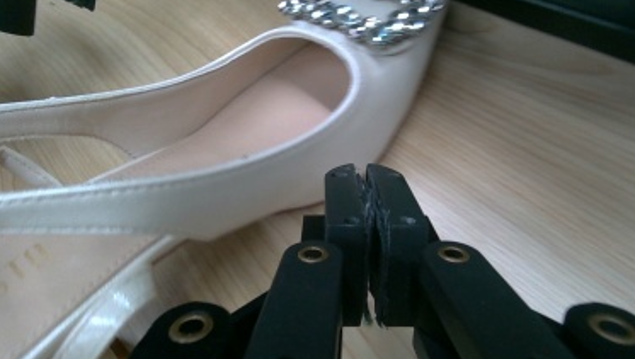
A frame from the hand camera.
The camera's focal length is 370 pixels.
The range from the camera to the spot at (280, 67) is 174 millimetres.
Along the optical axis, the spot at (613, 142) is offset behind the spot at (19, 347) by 33 millimetres.
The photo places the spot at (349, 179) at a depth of 93 millimetres.
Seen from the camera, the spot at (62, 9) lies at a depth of 307 millimetres.
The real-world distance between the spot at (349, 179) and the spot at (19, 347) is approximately 91 millimetres.
